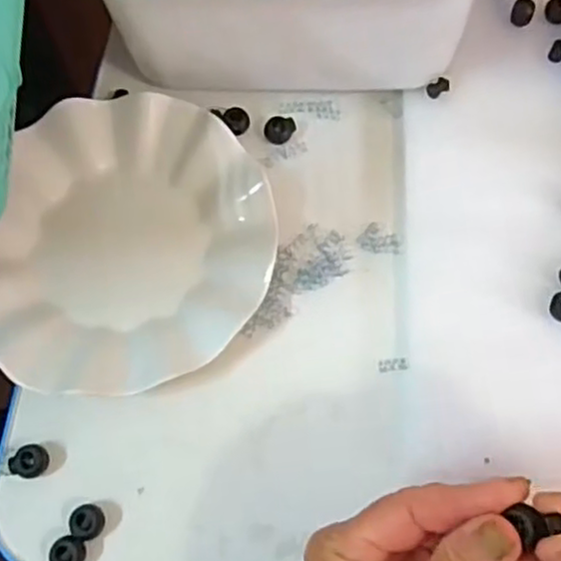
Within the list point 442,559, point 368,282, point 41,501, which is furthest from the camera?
point 368,282

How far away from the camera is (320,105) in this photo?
0.462 meters

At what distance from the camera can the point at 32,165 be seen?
0.428 metres

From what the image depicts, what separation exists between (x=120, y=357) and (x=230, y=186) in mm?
121

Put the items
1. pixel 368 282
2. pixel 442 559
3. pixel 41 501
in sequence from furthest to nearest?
pixel 368 282
pixel 41 501
pixel 442 559

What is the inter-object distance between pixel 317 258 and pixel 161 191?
0.354 feet

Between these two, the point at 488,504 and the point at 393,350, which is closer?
the point at 488,504

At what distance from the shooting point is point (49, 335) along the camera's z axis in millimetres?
396

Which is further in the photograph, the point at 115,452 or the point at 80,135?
the point at 80,135

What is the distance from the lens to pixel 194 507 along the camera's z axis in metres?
0.374

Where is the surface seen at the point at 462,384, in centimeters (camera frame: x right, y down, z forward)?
(10.3, 5.9, 39.1)

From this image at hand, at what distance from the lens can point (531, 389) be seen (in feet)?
1.272

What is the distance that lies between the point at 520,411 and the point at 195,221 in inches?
8.72

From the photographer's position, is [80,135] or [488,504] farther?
[80,135]

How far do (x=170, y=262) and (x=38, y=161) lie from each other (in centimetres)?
10.3

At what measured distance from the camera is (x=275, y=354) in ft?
1.310

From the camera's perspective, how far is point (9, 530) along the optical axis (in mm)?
368

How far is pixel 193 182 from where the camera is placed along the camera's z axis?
43.2 cm

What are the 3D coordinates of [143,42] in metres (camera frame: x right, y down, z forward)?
(-0.084, -0.145, 0.424)

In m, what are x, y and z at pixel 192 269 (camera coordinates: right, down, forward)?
(-0.053, -0.007, 0.418)

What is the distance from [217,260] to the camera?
1.369 ft

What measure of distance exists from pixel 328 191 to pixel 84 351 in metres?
0.177

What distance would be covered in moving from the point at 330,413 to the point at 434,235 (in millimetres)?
126
